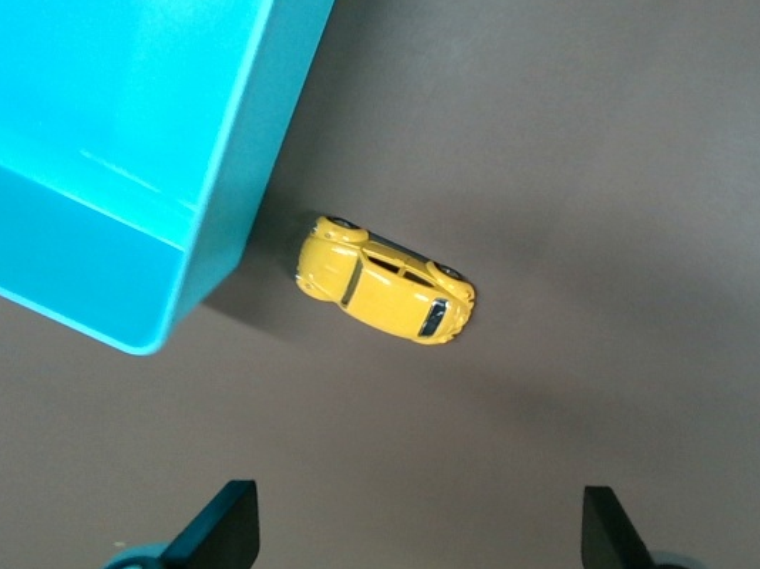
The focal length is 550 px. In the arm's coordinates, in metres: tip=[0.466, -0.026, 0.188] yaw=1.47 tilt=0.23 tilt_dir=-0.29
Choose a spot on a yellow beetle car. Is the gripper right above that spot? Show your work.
Yellow beetle car: at (386, 282)
Going straight down, the gripper lands at: (449, 326)
Offset right in the image ≈ -0.034 m
Offset up in the image ≈ 0.029 m
Image right, in the arm's axes = (cos(yaw), sin(yaw)) = (cos(1.47), sin(1.47)) = (0.101, 0.995)
Image up, in the arm's axes = (-sin(yaw), cos(yaw)) = (-0.995, 0.101)
Move = offset right × image right + offset up × image up = -0.034 × (0.101, 0.995) + 0.029 × (-0.995, 0.101) = (-0.032, -0.031) m
Target = tip + move = (0.466, -0.026) + (-0.032, -0.031) = (0.434, -0.057) m
Distance to move = √((-0.032)² + (-0.031)²) = 0.045 m
Lined up (within 0.02 m)? 0.045 ≥ 0.02, so no
